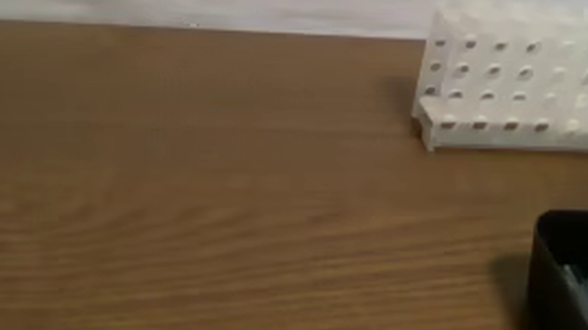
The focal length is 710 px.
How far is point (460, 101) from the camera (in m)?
0.478
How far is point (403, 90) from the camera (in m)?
0.561
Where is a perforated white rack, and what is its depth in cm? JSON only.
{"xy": [554, 77], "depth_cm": 46.7}
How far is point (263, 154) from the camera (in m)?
0.467
